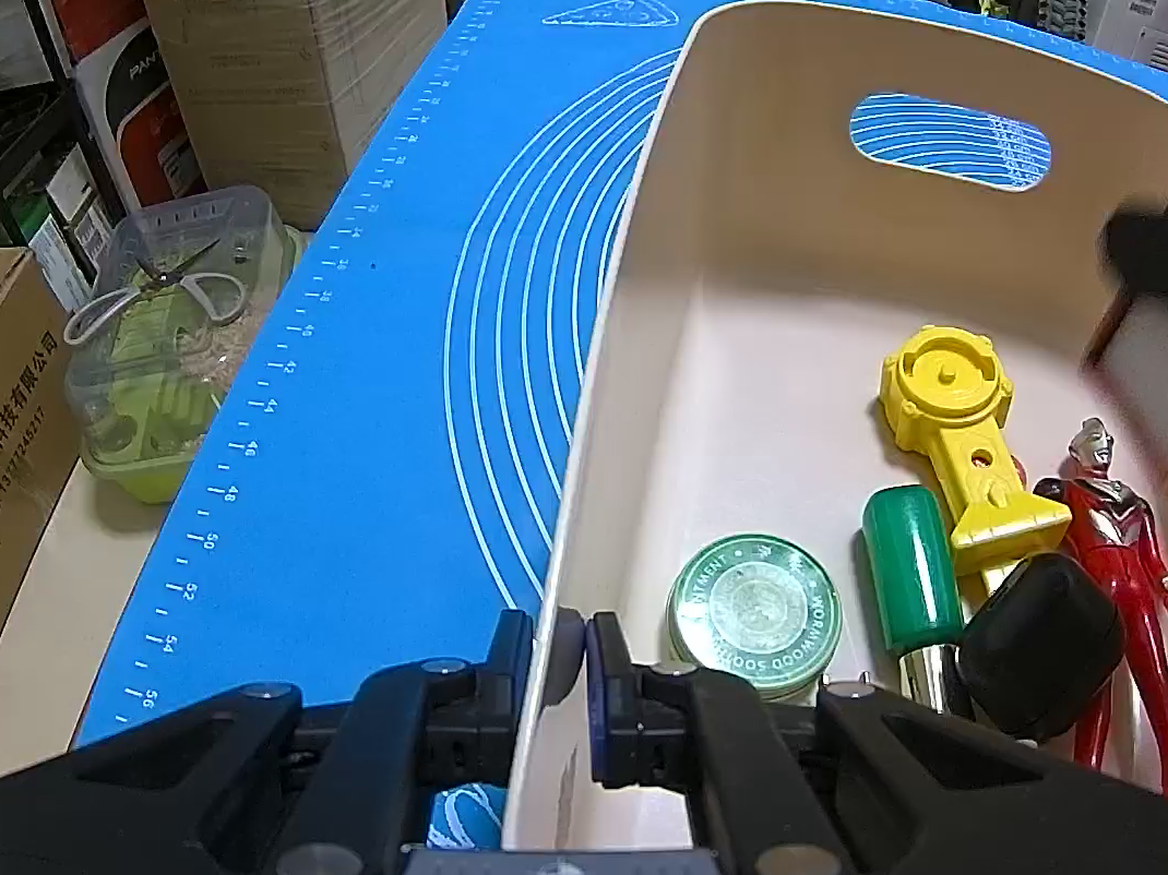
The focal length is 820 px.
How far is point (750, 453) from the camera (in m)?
0.27
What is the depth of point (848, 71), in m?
0.25
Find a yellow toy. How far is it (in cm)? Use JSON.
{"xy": [961, 433], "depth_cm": 24.6}
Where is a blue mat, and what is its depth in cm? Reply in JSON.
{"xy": [388, 379], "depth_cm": 29.9}
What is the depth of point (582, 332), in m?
0.31
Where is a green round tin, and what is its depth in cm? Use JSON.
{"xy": [753, 613], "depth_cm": 21.5}
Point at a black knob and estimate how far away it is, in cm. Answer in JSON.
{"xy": [1043, 646], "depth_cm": 18.3}
